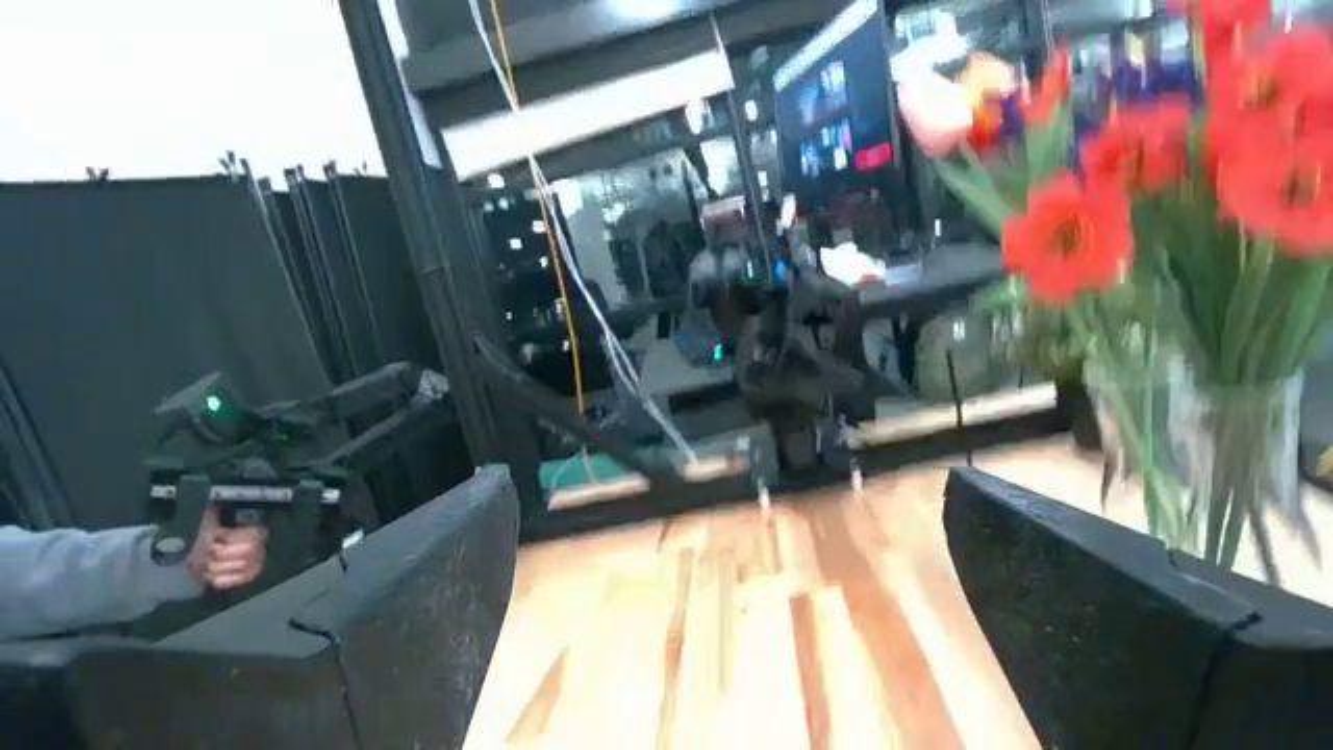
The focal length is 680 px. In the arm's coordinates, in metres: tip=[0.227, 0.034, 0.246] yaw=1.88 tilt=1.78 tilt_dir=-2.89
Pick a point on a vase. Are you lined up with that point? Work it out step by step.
Vase: at (1200, 438)
Where the gripper would land if it went straight down: below the picture
Error right in the picture ≈ 0.210 m
Error up in the picture ≈ 0.191 m
Picture right, in the arm's axes = (cos(yaw), sin(yaw)) = (cos(1.88), sin(1.88)) = (-0.304, 0.953)
Picture up, in the arm's axes = (-sin(yaw), cos(yaw)) = (-0.953, -0.304)
Move = error right × picture right + error up × picture up = 0.210 × (-0.304, 0.953) + 0.191 × (-0.953, -0.304) = (-0.246, 0.142) m
Goal = tip + move = (0.227, 0.034) + (-0.246, 0.142) = (-0.019, 0.176) m
Distance to move = √((-0.246)² + 0.142²) = 0.284 m
Lined up (within 0.02 m)? 0.284 ≥ 0.02, so no
